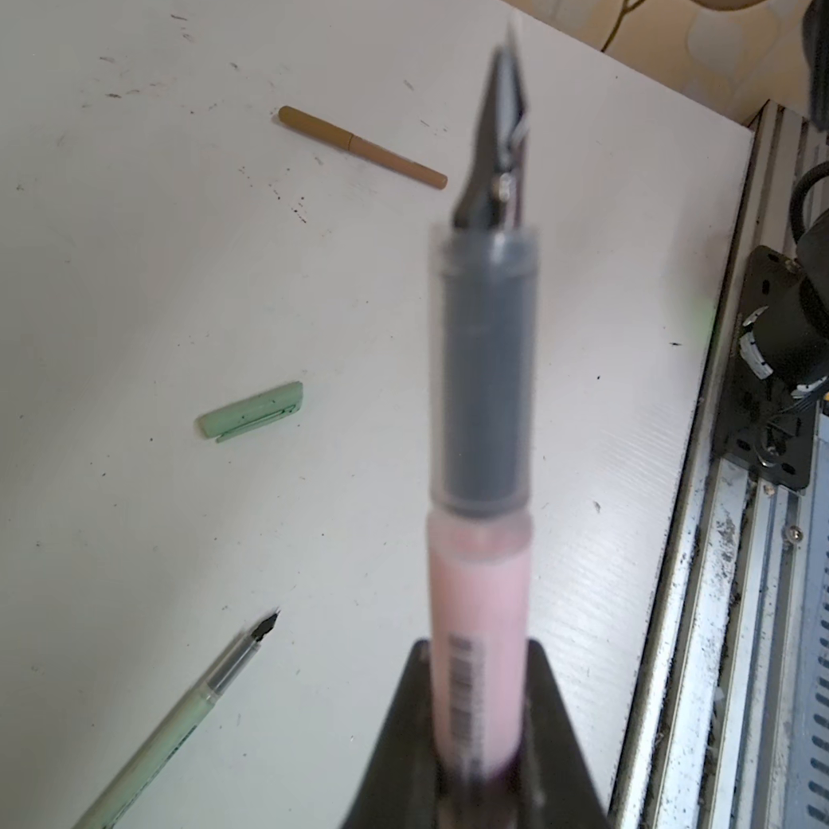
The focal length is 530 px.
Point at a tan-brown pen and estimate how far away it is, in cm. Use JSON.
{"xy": [291, 118], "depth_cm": 41.5}
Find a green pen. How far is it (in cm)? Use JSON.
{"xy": [142, 775], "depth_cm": 24.1}
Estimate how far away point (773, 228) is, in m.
0.490
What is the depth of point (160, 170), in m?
0.380
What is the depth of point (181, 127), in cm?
40.0
